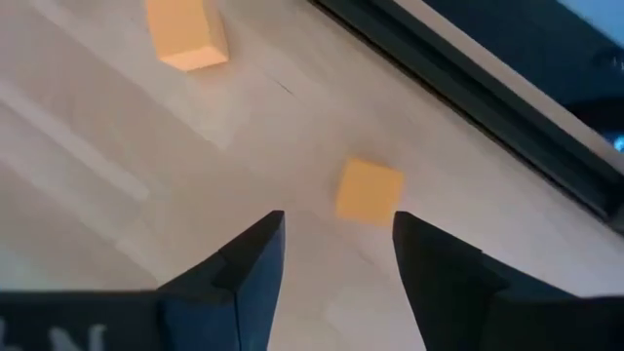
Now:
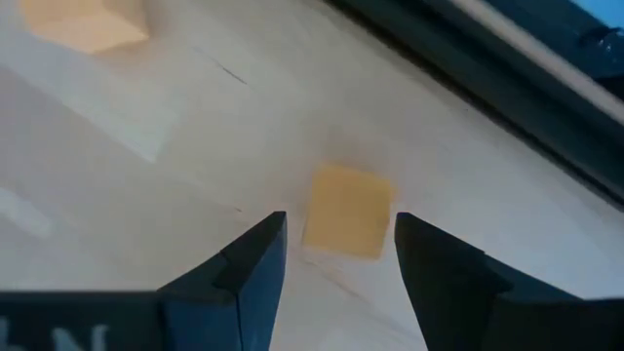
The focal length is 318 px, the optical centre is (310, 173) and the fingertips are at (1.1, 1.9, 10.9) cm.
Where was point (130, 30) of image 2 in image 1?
[218, 56]
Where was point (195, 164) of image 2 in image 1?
[255, 153]
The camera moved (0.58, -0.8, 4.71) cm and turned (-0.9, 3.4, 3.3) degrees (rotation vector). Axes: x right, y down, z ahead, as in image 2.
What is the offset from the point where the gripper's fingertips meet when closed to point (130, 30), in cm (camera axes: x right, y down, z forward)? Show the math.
In image 1: (218, 56)
Lens distortion: small
Corrected for the turn = (218, 56) rotated by (0.9, -3.4, -3.3) degrees = (190, 54)
Parallax in x = 190 − 130 = 60 px
Pixels from centre = 190 − 310 = -120 px
Depth = (focal length × move right − pixels from centre × move ahead) ÷ parallax = (318 × 0.58 − (-120) × 4.71) ÷ 60 = (184.44 − (-565.2)) ÷ 60 = 749.64 ÷ 60 = 12.5 cm
Right of the camera = (x − centre x) × depth ÷ focal length = (130 − 310) × 12.5 ÷ 318 = -7.1 cm
Down from the camera = (y − centre y) × depth ÷ focal length = (30 − 173) × 12.5 ÷ 318 = -5.6 cm
Offset = (right, down, depth) − fingertips = (-7.1, -5.6, 12.5) − (1.1, 1.9, 10.9) = (-8.2, -7.5, 1.6) cm
Between the fingers? no
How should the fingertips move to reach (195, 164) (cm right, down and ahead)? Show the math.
In image 1: (255, 153)
Lens distortion: small
Corrected for the turn = (255, 153) rotated by (0.9, -3.4, -3.3) degrees = (234, 151)
Parallax in x = 234 − 195 = 39 px
Pixels from centre = 234 − 310 = -76 px
Depth = (focal length × move right − pixels from centre × move ahead) ÷ parallax = (318 × 0.58 − (-76) × 4.71) ÷ 39 = (184.44 − (-357.96)) ÷ 39 = 542.4 ÷ 39 = 13.9 cm
Right of the camera = (x − centre x) × depth ÷ focal length = (195 − 310) × 13.9 ÷ 318 = -5.0 cm
Down from the camera = (y − centre y) × depth ÷ focal length = (164 − 173) × 13.9 ÷ 318 = -0.4 cm
Offset = (right, down, depth) − fingertips = (-5.0, -0.4, 13.9) − (1.1, 1.9, 10.9) = (-6.1, -2.3, 3.0) cm
Between the fingers? no
